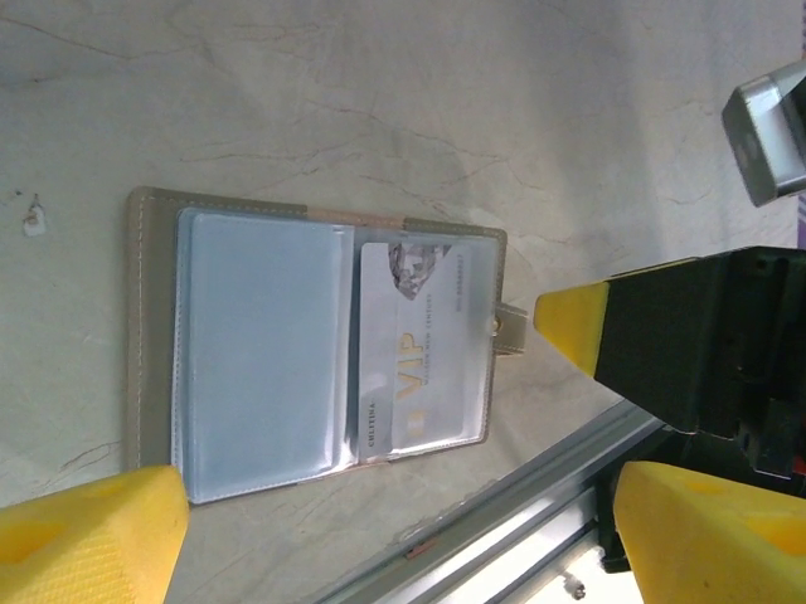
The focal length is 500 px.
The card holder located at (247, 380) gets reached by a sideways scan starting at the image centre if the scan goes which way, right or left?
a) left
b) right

a) left

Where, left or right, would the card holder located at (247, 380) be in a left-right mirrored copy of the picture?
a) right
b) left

a) right

